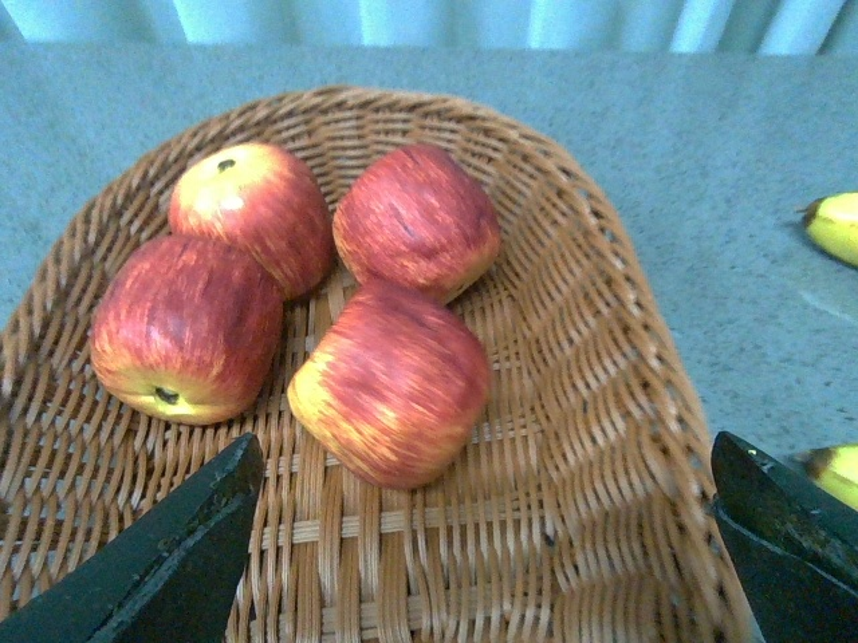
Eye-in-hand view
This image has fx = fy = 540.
I need the width of one of the apples. Roughly is fine. Answer: Approximately 0.06 metres.
Quick one: depth of the apples? Roughly is fine. Answer: Approximately 0.17 metres.
